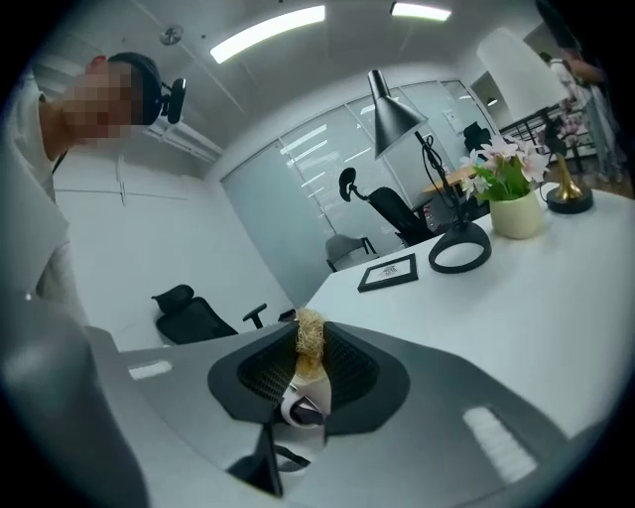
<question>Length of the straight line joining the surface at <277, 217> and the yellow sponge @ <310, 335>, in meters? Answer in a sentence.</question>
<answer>Between the surface at <277, 217> and the yellow sponge @ <310, 335>, the distance is 1.985 m.</answer>
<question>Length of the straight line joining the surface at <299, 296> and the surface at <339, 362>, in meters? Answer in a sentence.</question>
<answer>Between the surface at <299, 296> and the surface at <339, 362>, the distance is 2.144 m.</answer>
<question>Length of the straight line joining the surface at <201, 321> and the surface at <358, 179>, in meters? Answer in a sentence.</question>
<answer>Between the surface at <201, 321> and the surface at <358, 179>, the distance is 2.174 m.</answer>
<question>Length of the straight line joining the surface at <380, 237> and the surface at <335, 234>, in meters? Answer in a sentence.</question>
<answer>Between the surface at <380, 237> and the surface at <335, 234>, the distance is 0.585 m.</answer>
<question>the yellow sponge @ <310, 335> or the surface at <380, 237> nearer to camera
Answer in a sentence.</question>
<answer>The nearer to the camera, of the yellow sponge @ <310, 335> and the surface at <380, 237>, is the yellow sponge @ <310, 335>.</answer>
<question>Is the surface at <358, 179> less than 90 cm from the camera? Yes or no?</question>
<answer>No</answer>
